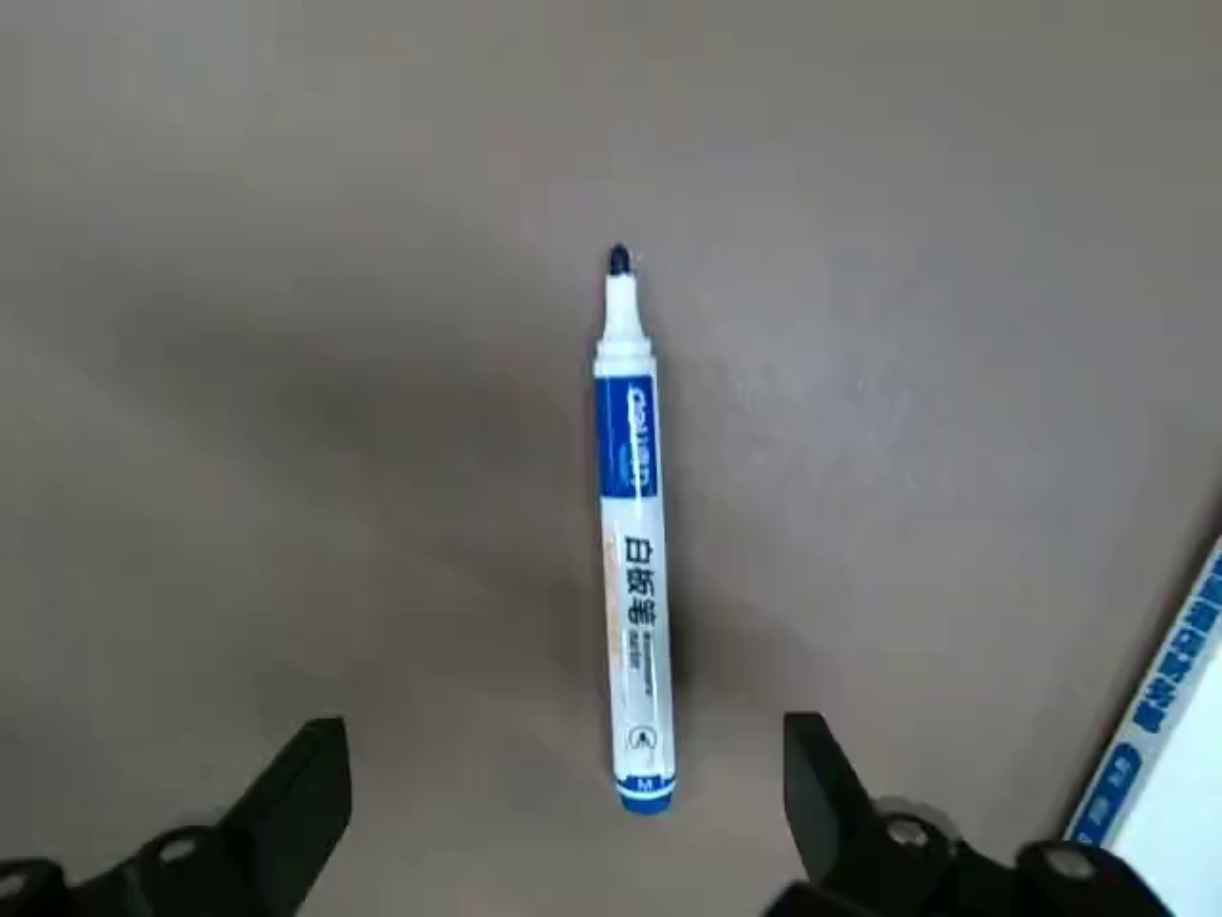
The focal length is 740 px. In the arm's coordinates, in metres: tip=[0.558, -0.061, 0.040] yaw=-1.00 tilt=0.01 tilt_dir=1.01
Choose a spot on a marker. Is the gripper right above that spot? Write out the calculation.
Marker: pixel (632, 553)
Where the gripper would land: (580, 662)
Gap right in the image ≈ 0.014 m
Gap up in the image ≈ 0.030 m
Image right, in the arm's axes = (cos(yaw), sin(yaw)) = (cos(-1.00), sin(-1.00)) = (0.540, -0.841)
Image up, in the arm's axes = (-sin(yaw), cos(yaw)) = (0.841, 0.540)
Move = gap right × image right + gap up × image up = 0.014 × (0.540, -0.841) + 0.030 × (0.841, 0.540) = (0.033, 0.004) m
Target = tip + move = (0.558, -0.061) + (0.033, 0.004) = (0.591, -0.057) m
Distance to move = √(0.033² + 0.004²) = 0.033 m
Lined up (within 0.02 m)? 0.033 ≥ 0.02, so no
